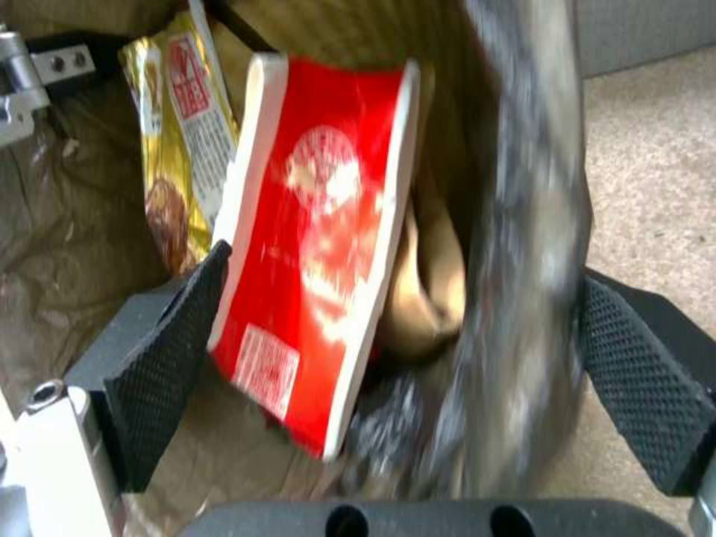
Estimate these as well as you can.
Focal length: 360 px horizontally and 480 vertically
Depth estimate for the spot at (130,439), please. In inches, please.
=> 2.8
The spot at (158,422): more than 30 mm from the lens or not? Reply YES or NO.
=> YES.
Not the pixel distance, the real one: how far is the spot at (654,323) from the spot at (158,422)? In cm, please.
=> 11.3
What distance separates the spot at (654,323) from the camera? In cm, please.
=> 7.9
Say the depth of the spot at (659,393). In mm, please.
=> 75
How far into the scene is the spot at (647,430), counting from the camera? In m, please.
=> 0.080
